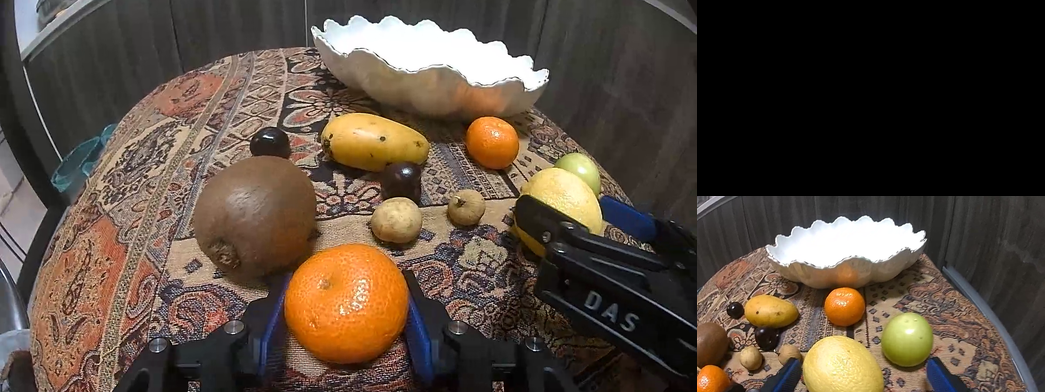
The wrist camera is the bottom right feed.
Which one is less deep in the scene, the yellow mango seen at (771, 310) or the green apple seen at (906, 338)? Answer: green apple
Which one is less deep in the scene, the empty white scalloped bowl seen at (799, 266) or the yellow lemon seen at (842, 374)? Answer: yellow lemon
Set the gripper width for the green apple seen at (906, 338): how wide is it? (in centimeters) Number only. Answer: 4.5
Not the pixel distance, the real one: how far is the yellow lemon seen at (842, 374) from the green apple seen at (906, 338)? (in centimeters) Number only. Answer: 5.9
